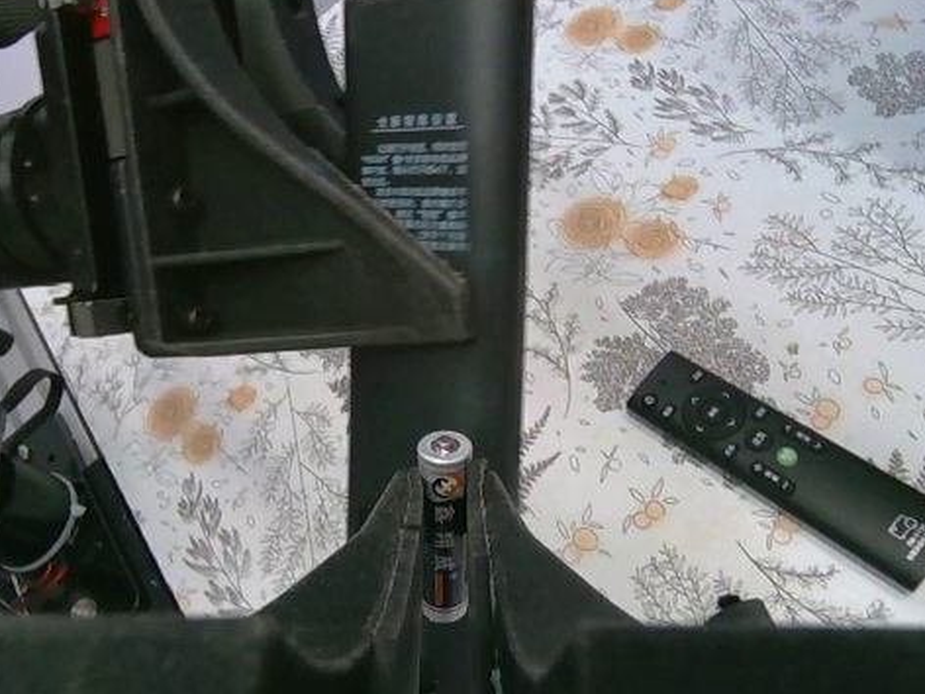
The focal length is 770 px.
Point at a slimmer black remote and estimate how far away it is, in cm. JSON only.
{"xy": [794, 442], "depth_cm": 35.1}
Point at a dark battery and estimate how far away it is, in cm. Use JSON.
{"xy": [443, 520], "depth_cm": 13.4}
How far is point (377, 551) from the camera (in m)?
0.101
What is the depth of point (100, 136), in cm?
19.7
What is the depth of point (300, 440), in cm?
46.9
